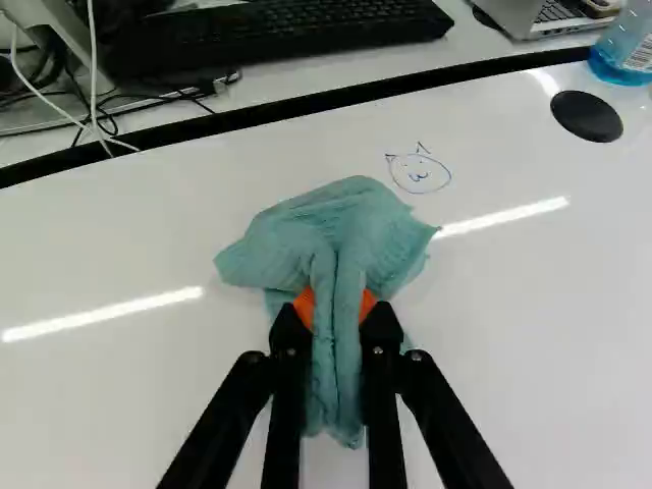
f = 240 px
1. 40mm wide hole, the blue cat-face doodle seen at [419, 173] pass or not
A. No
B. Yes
A
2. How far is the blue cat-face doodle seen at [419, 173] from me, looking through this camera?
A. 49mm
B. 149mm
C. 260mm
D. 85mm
C
